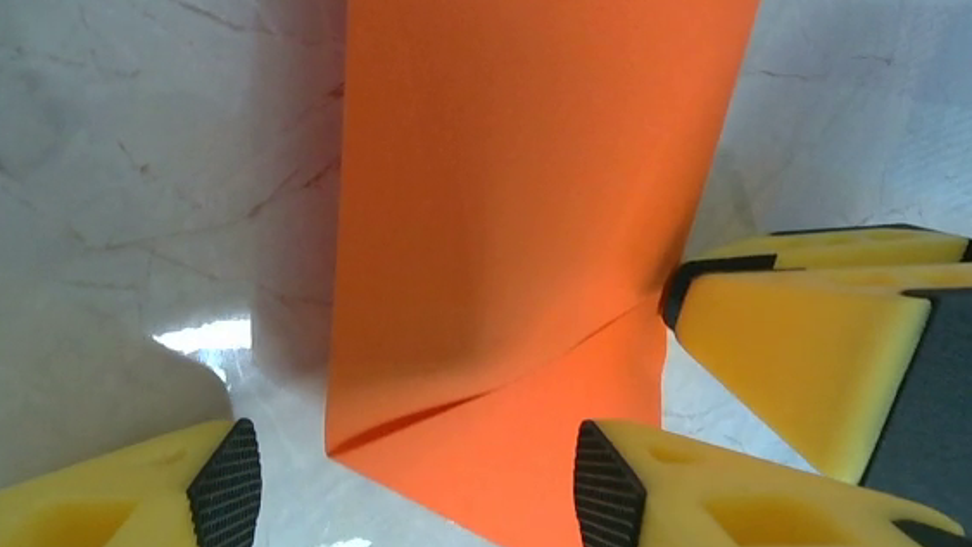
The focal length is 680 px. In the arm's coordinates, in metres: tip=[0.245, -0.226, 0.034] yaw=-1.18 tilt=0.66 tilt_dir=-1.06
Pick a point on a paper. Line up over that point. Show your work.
Paper: at (558, 94)
Spot straight below the gripper: (347, 393)
Gap right in the picture ≈ 0.040 m
Gap up in the picture ≈ 0.042 m
Picture right, in the arm's axes = (cos(yaw), sin(yaw)) = (cos(-1.18), sin(-1.18)) = (0.381, -0.925)
Picture up, in the arm's axes = (-sin(yaw), cos(yaw)) = (0.925, 0.381)
Move = gap right × picture right + gap up × picture up = 0.040 × (0.381, -0.925) + 0.042 × (0.925, 0.381) = (0.054, -0.021) m
New position = tip + move = (0.245, -0.226) + (0.054, -0.021) = (0.299, -0.247) m
Length of the move = √(0.054² + (-0.021)²) = 0.058 m
Already lined up (within 0.02 m)? 0.058 ≥ 0.02, so no
